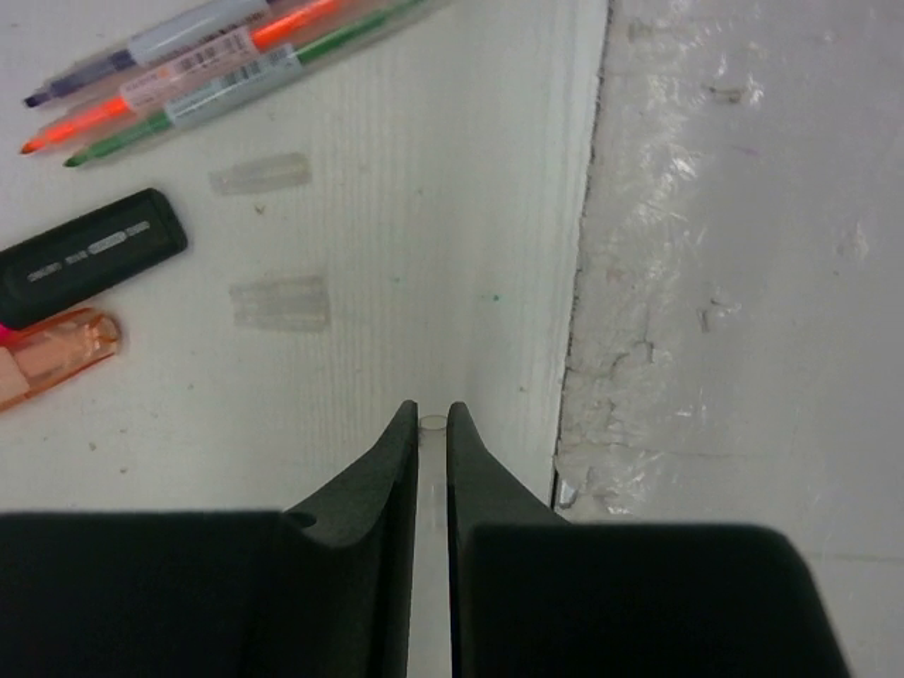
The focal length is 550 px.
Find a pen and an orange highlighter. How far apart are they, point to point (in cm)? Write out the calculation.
Pen: pixel (284, 64), depth: about 18.0 cm
Orange highlighter: pixel (143, 95), depth: about 18.5 cm
Difference across the image: about 5.0 cm
Depth difference = 18.5 - 18.0 = 0.5 cm
Distance = sqrt(difference across the image^2 + depth difference^2) = sqrt(5.0^2 + 0.5^2) = 5.0 cm
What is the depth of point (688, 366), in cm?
19.6
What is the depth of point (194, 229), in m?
0.199
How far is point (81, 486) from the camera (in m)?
0.229
